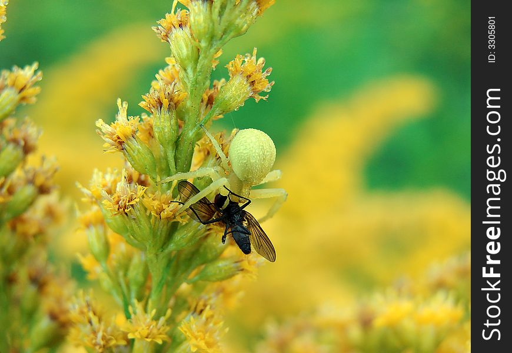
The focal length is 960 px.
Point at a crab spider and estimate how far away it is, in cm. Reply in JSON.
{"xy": [240, 170], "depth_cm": 9.4}
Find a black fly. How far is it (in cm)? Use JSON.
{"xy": [229, 219], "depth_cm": 10.0}
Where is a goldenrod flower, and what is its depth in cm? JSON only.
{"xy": [243, 82], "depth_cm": 9.4}
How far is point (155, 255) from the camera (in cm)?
9.3
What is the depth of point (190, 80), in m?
0.092
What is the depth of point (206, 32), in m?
0.091
